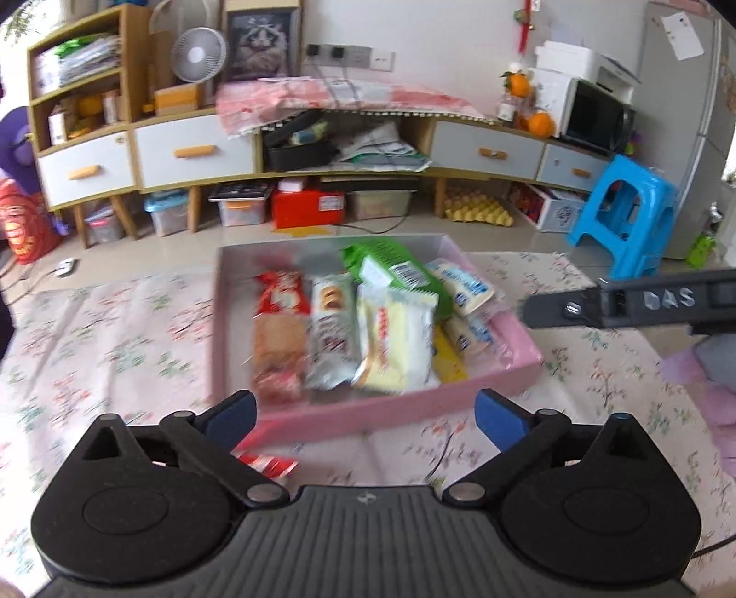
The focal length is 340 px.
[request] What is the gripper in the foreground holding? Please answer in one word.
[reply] Nothing
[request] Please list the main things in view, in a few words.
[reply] Pink box, snack packets, floral cloth, blue stool, fan, drawers, microwave, refrigerator, gripper.
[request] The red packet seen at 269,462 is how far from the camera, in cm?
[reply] 19.4
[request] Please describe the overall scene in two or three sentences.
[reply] A pink open box containing assorted packaged snacks rests on a floral-patterned cloth, with a black gripper in the foreground. Behind it is a low wooden cabinet with white drawers, a fan, a framed picture of a cat and a microwave. A blue plastic stool and a grey refrigerator stand to the right.
